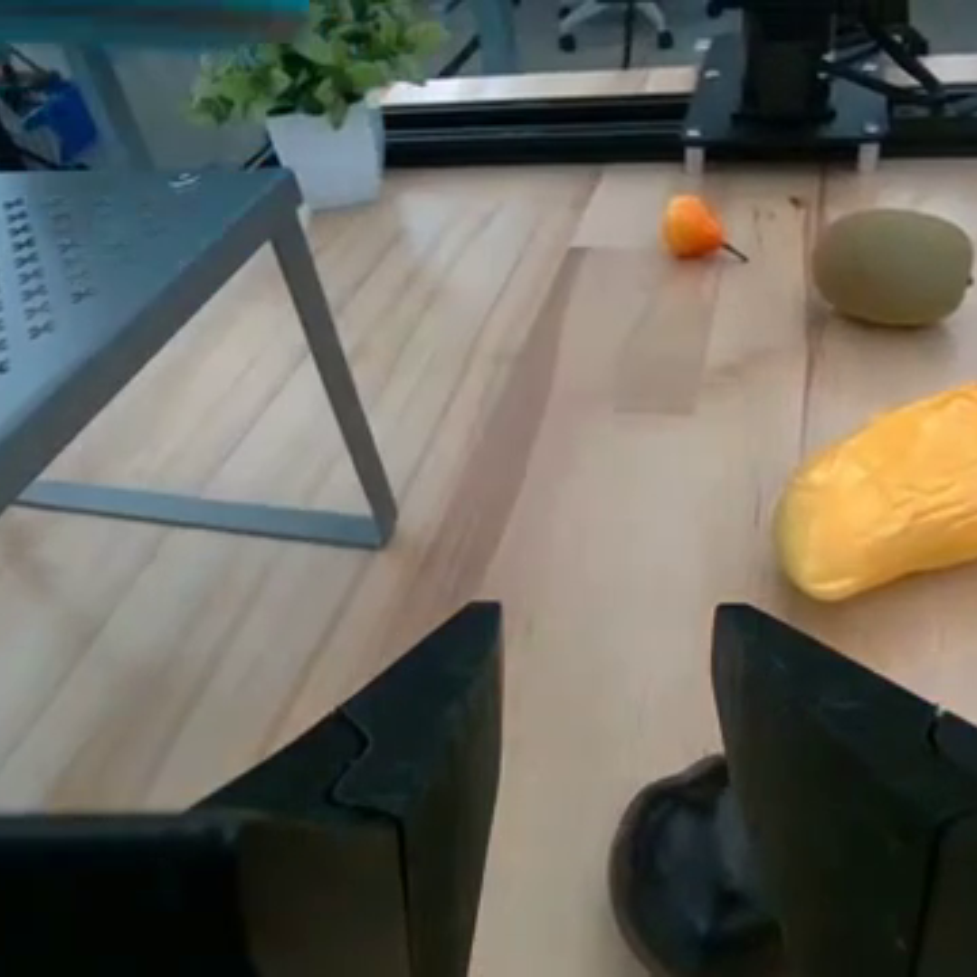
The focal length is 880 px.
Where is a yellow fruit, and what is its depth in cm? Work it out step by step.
Location: (956, 470)
Endpoints: (906, 406), (953, 562)
Apparent size = √((953 - 906)² + (562 - 406)²) = 163 px
Actual size ≈ 5.5 cm
Distance from the camera = focal length · actual size / apparent size = 880 · 5.5 / 163 = 29.7 cm
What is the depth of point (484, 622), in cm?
9.9
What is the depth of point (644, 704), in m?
0.29
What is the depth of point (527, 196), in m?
0.58
